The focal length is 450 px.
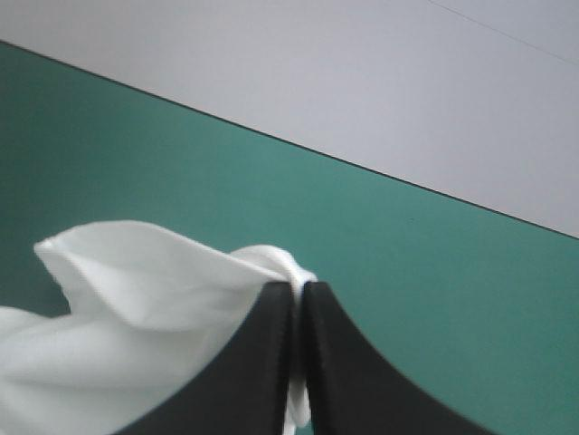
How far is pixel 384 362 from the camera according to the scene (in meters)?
0.081

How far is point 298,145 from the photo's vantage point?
1.062 ft

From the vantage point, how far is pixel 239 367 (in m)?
0.079

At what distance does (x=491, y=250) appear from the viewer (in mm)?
333

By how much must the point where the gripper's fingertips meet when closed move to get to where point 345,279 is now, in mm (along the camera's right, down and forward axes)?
(34, 20, 160)

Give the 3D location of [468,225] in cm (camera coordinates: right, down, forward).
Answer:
(13.5, 2.2, 33.9)

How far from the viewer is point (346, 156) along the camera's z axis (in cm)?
33.3

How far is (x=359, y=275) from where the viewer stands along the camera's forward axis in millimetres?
287

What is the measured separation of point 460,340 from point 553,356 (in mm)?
72

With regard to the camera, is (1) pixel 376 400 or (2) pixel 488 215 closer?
(1) pixel 376 400

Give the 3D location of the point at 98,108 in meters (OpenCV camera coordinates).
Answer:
(-0.119, -0.055, 0.281)

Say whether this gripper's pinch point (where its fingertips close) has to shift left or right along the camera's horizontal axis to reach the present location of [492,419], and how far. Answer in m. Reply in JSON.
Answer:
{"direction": "right", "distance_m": 0.120}

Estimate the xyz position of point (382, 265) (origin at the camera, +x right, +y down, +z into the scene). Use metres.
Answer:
(0.062, 0.046, 0.297)

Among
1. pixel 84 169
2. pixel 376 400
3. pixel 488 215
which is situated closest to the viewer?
pixel 376 400

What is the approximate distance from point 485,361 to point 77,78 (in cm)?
31.4

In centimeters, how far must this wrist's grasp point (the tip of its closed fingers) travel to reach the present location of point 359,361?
4.4

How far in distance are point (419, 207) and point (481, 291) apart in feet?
0.234

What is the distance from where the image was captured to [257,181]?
295 millimetres

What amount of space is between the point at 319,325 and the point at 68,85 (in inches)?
10.01

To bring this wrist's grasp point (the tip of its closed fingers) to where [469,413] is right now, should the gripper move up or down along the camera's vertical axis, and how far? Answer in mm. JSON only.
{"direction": "down", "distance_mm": 95}

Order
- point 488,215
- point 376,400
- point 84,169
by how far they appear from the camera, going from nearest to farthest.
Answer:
point 376,400
point 84,169
point 488,215

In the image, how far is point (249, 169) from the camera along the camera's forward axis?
29.8cm

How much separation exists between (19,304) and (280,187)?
0.525 ft

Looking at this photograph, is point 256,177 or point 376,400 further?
point 256,177

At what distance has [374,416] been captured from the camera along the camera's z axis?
0.063 meters

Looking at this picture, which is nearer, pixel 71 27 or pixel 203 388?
pixel 203 388

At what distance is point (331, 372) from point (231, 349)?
0.020 m
